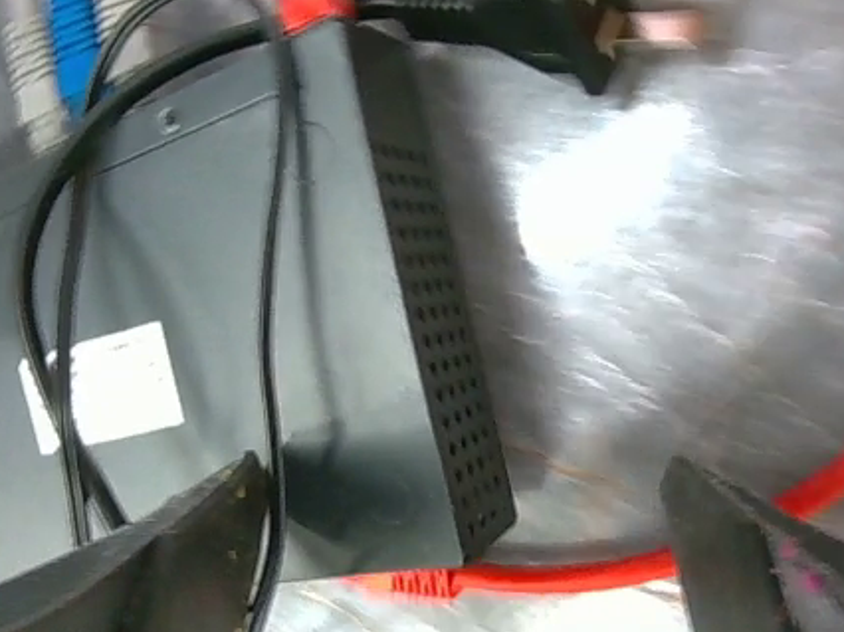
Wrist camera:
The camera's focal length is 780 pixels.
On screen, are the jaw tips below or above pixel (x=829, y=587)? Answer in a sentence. The jaw tips appear above pixel (x=829, y=587) in the shot.
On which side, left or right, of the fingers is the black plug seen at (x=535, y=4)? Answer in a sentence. The answer is right.
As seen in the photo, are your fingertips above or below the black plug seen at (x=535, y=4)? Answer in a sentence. The fingertips appear below the black plug seen at (x=535, y=4) in the photo.
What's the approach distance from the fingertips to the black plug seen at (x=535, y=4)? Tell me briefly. Still 4.9 cm.
